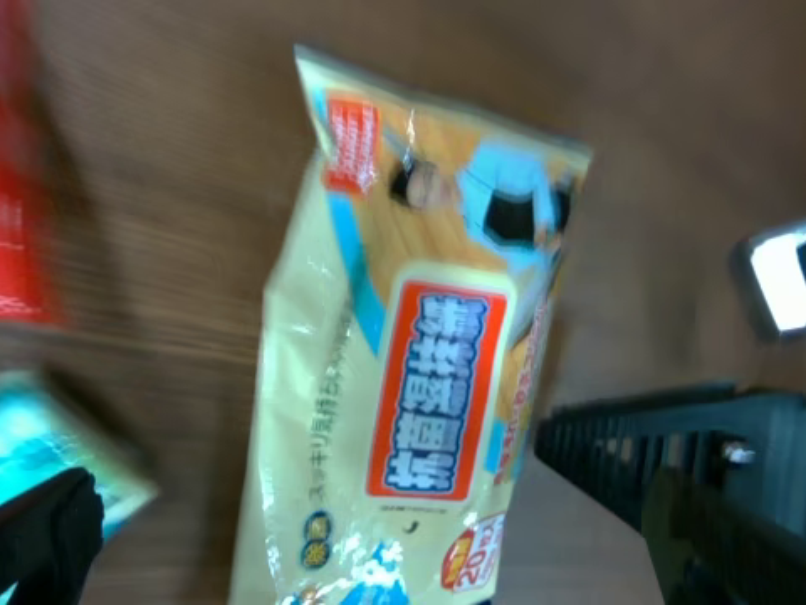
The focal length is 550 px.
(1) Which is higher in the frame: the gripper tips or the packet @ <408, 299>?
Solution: the packet @ <408, 299>
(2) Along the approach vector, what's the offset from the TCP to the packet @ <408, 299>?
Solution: approx. 11.3cm
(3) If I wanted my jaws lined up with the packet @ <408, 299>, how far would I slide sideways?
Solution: 1.4cm to the right
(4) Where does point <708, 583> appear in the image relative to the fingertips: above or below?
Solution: below
